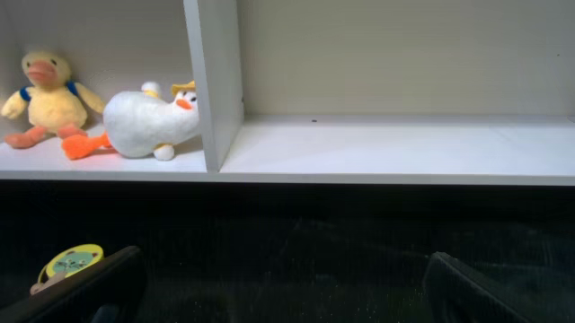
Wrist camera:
If this photo were flipped left to right, which half would the white plush duck appear in, right or left? Answer: right
To wedge a folded napkin into the gap between the yellow plush duckling and the white plush duck, which side of the yellow plush duckling should it go against, from the camera's view: left or right? Answer: right
Suppose the yellow plush duckling gets nudged to the right in the picture; would it end up more centred? Answer: yes
